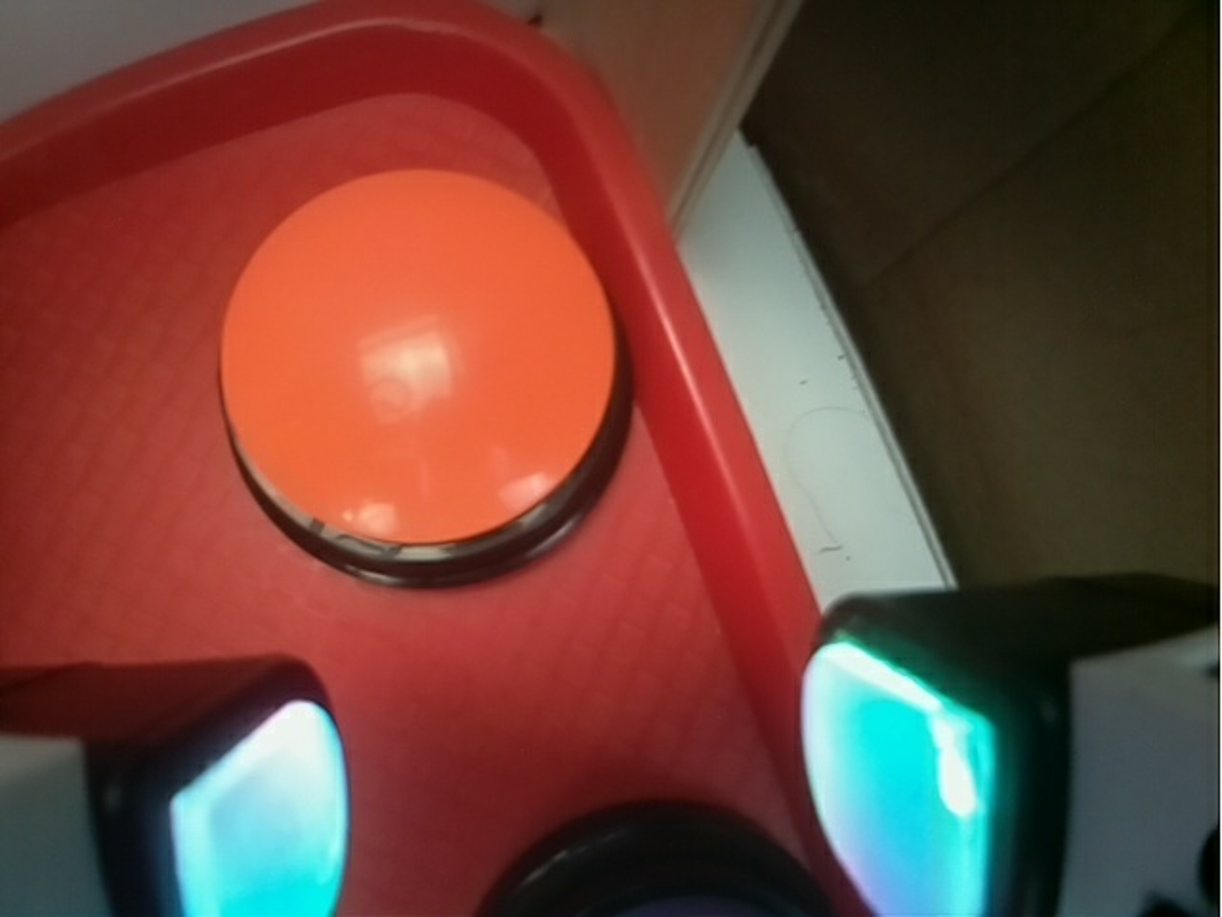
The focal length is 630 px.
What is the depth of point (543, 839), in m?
0.132
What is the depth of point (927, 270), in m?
0.156
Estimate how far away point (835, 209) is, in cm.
17.2
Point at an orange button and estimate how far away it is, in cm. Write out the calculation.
Position in the image: (417, 344)
Edge pixels: (222, 357), (615, 357)
Apparent size = 615 - 222 = 393 px
Actual size ~ 7.2 cm
Distance = focal length * actual size / apparent size = 630 * 7.2 / 393 = 11.5 cm
